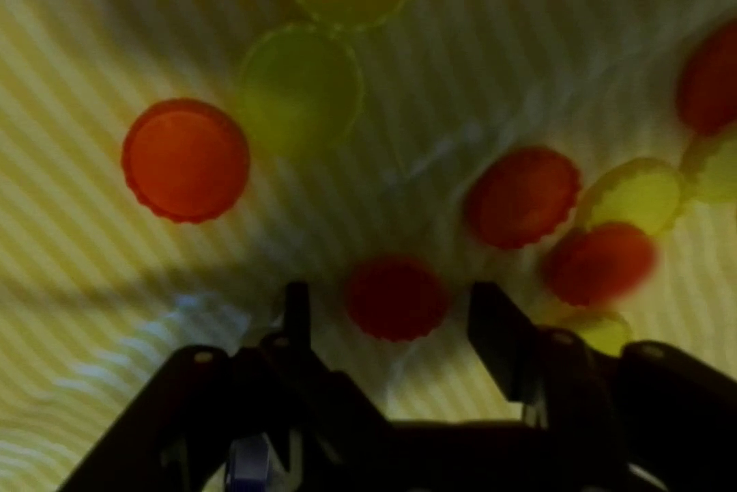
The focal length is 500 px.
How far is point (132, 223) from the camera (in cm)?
14.0
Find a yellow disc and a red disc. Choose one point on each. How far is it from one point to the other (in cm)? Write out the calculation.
Yellow disc: pixel (635, 197), depth: about 14.5 cm
Red disc: pixel (396, 291), depth: about 15.7 cm
Offset in the image plane: about 7.3 cm
Depth offset = 15.7 - 14.5 = 1.2 cm
Straight-line distance = sqrt(offset in the image plane^2 + depth offset^2) = sqrt(7.3^2 + 1.2^2) = 7.4 cm
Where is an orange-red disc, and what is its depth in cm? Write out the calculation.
Position in the image: (186, 147)
Opposite edges: (122, 160), (249, 160)
Span in pixels = 249 - 122 = 127 px
Real span: about 3.2 cm
Depth = focal length * real span / span in pixels = 500 * 3.2 / 127 = 12.6 cm
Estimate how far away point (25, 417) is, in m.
0.17
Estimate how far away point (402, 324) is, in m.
0.16
